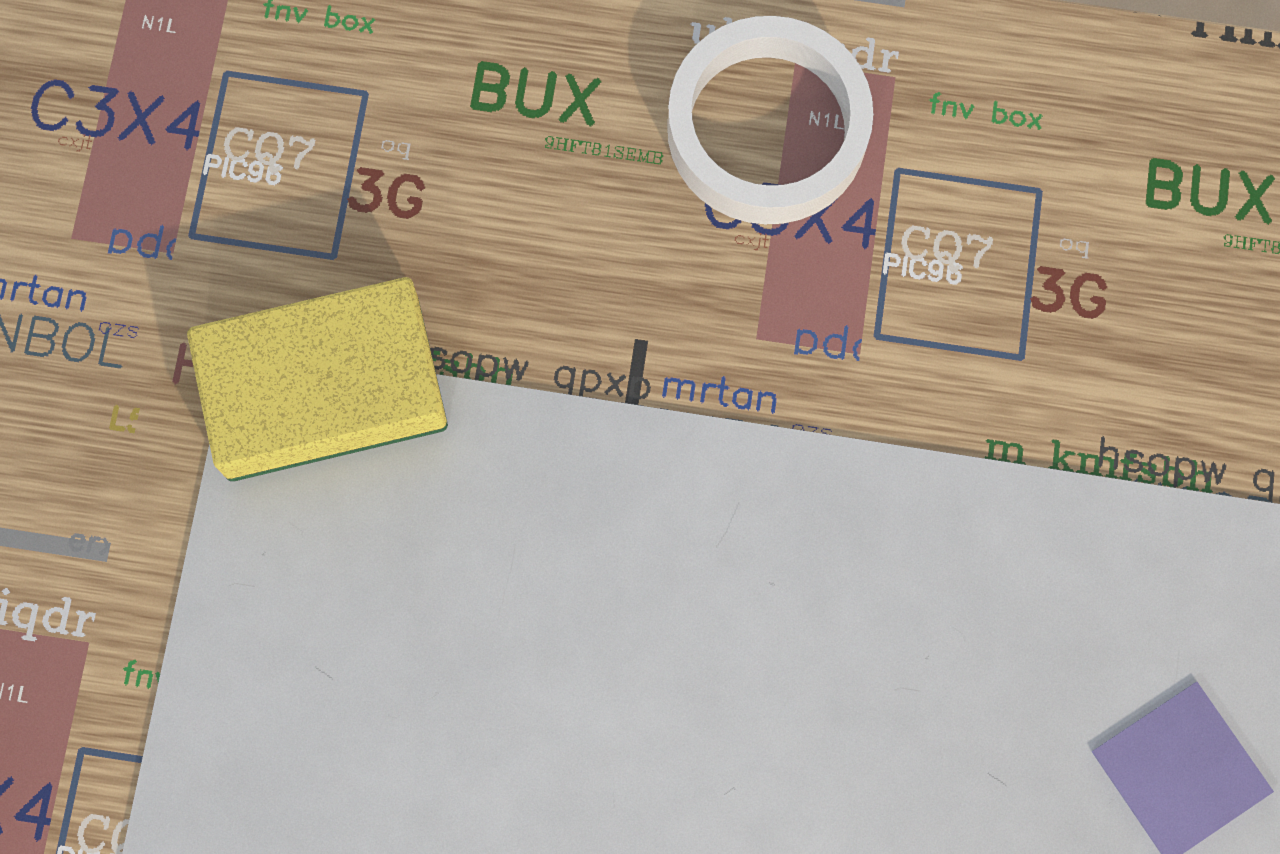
what is distance of the tile at pixel (1182, 771) to the camera
(Unit: meters) Roughly is fine.
0.88 metres
Please give distance of the sponge at pixel (316, 379) from the tile at pixel (1182, 771). (Unit: meters) Roughly is fine.
0.43 metres
What's the z-distance of point (1174, 730) from the camera? (Unit: meters) Roughly is fine.
0.88 metres
How far is the sponge at pixel (316, 379) from where the picture was taken? (Unit: meters) Roughly is fine.
0.88 metres
Could you estimate how far point (454, 194) is from the camera? (Unit: meters) Roughly is fine.
0.94 metres
How far does point (306, 374) lie from the point of view of this shot? (Unit: meters) Roughly is fine.
0.88 metres
What is the distance between the camera and point (909, 737)? (Unit: meters) Roughly is fine.
0.88 metres
